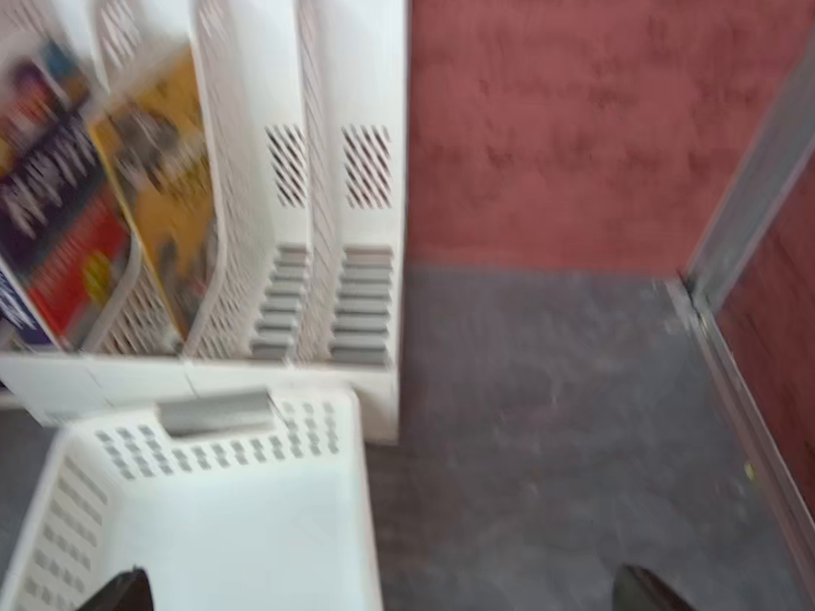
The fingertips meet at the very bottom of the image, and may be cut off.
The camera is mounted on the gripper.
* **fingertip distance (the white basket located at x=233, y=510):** 32 cm
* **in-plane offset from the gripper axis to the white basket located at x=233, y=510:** left 11 cm / down 21 cm
